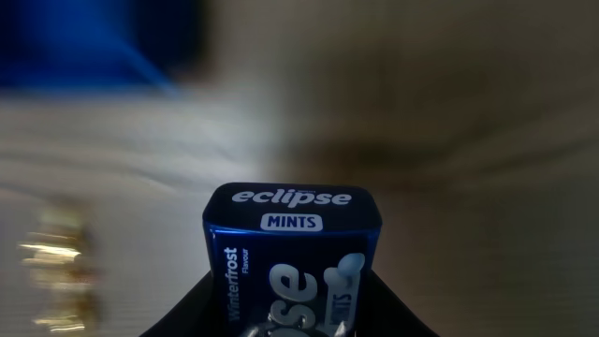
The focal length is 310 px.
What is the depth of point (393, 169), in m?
0.178
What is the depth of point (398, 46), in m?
0.165
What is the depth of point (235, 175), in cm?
17.9
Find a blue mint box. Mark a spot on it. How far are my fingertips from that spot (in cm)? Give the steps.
Where the fingertips would meet: at (298, 265), depth ≈ 9.9 cm
Blue mint box: at (292, 233), depth ≈ 6.6 cm
Forward = object depth − fingertip depth = 6.6 − 9.9 = -3.3 cm
Right of the fingertips ≈ -0.1 cm
Down from the fingertips ≈ -1.7 cm
Total distance = √(forward² + right² + down²) = √((-3.3)² + (-0.1)² + (-1.7)²) = 3.7 cm
